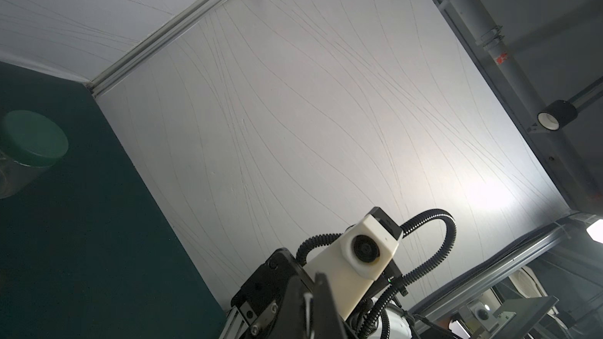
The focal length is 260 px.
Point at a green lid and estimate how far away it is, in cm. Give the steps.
Position in the image: (29, 138)
Edge pixels: (15, 160), (43, 116)
Span in pixels = sqrt((43 - 15)^2 + (160 - 116)^2) = 52 px
True span ≈ 7.6 cm
Distance from the camera = focal length * true span / span in pixels = 260 * 7.6 / 52 = 38.0 cm
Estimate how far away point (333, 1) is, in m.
0.75
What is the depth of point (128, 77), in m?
0.78
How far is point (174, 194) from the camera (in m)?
0.76
